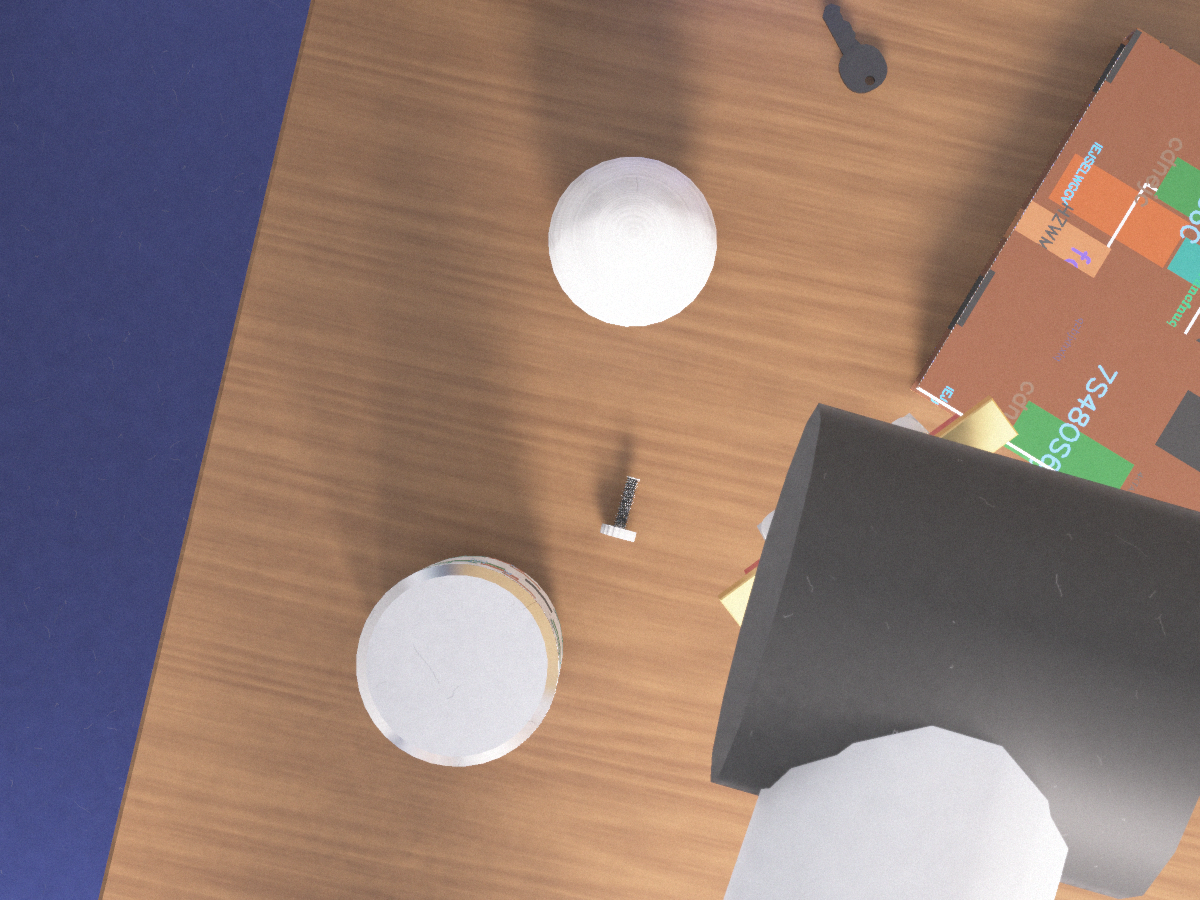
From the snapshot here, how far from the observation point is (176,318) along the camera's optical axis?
5.671 ft

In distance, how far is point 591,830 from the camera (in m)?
1.003

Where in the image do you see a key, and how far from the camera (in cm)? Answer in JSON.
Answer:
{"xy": [854, 54], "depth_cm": 100.4}

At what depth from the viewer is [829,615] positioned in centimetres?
60.6

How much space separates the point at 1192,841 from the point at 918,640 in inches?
17.45

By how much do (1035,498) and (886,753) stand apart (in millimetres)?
77

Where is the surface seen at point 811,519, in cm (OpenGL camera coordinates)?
(5.3, -1.7, -61.2)

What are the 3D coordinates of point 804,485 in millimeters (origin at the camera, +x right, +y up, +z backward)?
(52, -9, -628)

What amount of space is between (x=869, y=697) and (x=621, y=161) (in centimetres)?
39.6

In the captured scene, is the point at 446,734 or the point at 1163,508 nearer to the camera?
the point at 1163,508

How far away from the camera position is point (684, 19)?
3.305 ft

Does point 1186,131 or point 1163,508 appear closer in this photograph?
point 1163,508

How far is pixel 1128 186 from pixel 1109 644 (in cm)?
41.1

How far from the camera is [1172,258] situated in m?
0.979

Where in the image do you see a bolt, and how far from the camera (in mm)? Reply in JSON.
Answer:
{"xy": [623, 513], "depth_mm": 995}

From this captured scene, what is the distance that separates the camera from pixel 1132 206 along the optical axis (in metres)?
0.979

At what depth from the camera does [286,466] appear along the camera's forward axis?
3.296ft

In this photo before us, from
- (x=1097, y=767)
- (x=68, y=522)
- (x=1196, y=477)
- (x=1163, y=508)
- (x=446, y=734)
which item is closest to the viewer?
(x=1097, y=767)

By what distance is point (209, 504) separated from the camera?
1.005m
